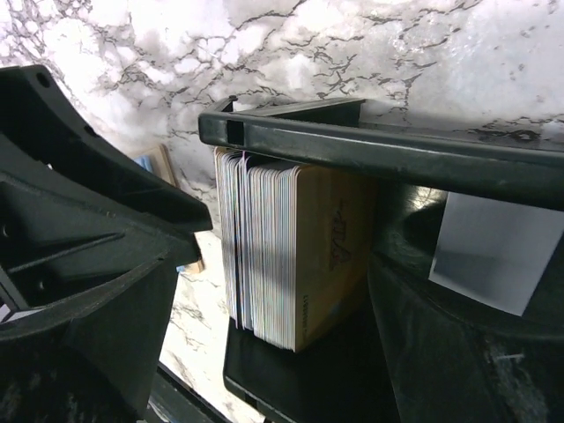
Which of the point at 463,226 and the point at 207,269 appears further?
the point at 207,269

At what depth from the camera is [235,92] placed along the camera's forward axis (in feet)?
0.652

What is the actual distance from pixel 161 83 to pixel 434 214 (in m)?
0.195

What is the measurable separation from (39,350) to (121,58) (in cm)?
24.6

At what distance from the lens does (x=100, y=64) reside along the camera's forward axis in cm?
27.3

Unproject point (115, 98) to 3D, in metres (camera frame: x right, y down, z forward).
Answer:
(-0.135, -0.093, 0.274)

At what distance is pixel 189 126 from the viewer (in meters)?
0.232

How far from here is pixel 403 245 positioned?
0.161m

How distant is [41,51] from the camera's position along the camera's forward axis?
324mm

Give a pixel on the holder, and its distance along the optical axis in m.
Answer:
(352, 145), 0.083 m

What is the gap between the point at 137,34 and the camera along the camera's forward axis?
23.5cm

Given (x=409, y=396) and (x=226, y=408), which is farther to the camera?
(x=226, y=408)

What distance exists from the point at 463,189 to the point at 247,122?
6.0cm

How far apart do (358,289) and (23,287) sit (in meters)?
0.155

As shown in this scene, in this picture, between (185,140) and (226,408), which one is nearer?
(185,140)

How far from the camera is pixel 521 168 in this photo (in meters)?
0.063

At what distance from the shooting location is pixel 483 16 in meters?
0.120

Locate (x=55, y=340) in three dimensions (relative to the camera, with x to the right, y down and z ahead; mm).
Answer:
(-48, 26, 71)
